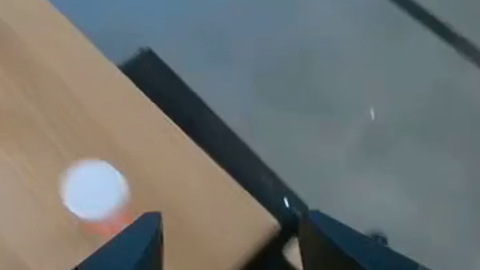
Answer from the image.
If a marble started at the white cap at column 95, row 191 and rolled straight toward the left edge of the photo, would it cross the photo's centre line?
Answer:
no
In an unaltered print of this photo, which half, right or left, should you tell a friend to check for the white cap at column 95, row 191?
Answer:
left
